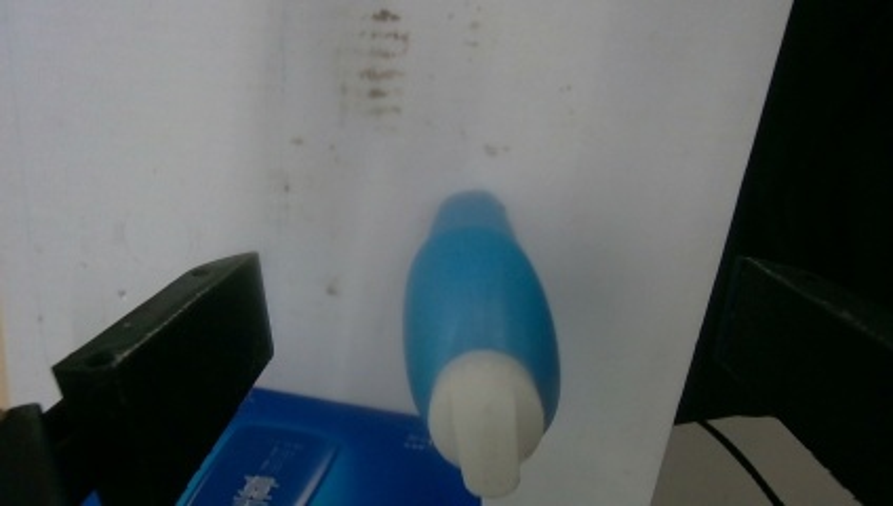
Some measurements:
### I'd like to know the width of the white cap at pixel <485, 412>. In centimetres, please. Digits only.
3.2

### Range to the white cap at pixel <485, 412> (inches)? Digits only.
5.0

